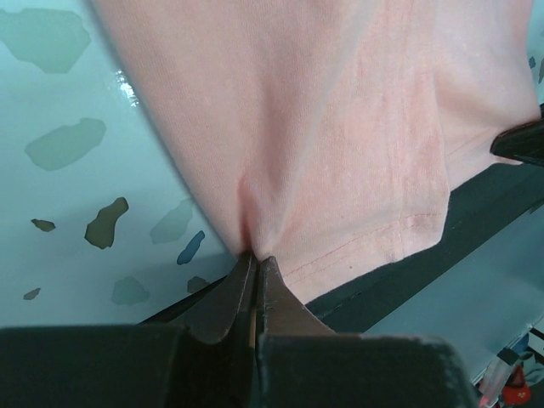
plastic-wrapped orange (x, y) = not visible
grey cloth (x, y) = not found
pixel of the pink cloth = (340, 153)
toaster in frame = no
